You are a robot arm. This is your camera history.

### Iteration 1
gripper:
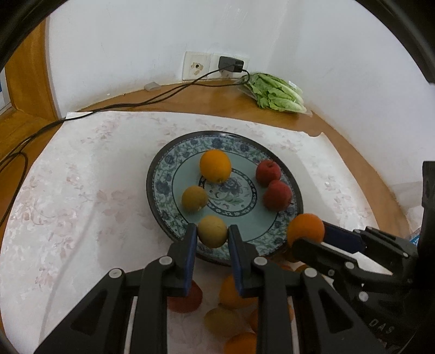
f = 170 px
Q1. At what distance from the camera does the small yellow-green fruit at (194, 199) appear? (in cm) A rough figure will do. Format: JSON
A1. {"value_cm": 15}

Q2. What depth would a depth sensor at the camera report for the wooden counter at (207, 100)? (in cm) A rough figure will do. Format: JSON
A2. {"value_cm": 34}

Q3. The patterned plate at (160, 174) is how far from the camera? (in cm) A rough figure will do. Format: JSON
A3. {"value_cm": 17}


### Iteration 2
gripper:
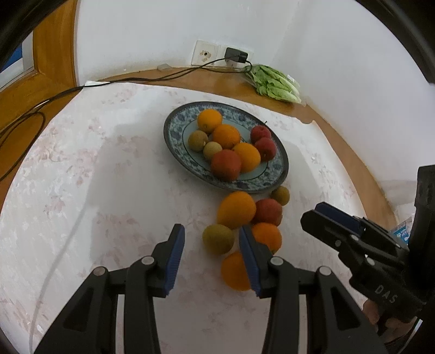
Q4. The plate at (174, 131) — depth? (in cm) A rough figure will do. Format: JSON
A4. {"value_cm": 20}

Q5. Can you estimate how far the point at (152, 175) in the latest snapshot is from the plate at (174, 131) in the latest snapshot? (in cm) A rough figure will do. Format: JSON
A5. {"value_cm": 7}

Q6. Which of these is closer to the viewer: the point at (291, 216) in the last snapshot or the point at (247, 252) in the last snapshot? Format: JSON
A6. {"value": "point at (247, 252) in the last snapshot"}

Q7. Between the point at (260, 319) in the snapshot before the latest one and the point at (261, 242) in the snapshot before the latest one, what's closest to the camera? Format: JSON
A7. {"value": "point at (260, 319) in the snapshot before the latest one"}

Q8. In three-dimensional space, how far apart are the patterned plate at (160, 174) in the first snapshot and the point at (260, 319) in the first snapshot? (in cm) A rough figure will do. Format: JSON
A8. {"value_cm": 15}

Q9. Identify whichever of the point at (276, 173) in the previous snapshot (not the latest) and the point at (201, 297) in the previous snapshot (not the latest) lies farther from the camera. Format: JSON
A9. {"value": "point at (276, 173) in the previous snapshot (not the latest)"}

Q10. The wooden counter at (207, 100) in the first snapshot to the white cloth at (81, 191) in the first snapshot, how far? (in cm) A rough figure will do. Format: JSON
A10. {"value_cm": 31}

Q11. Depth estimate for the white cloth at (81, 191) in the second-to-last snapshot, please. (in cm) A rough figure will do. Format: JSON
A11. {"value_cm": 15}

